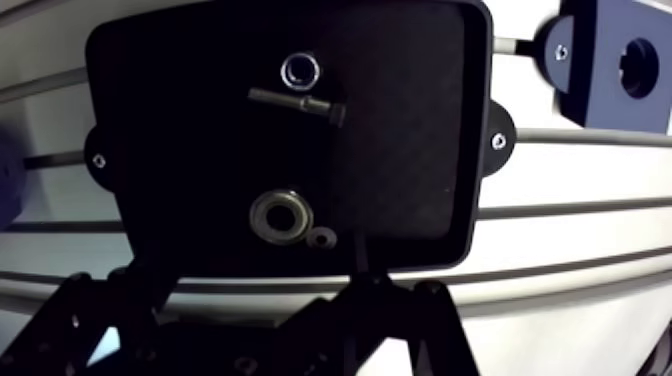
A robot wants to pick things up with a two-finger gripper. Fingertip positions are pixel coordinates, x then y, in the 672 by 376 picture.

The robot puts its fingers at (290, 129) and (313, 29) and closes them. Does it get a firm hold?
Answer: Yes

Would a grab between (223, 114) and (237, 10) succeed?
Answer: No

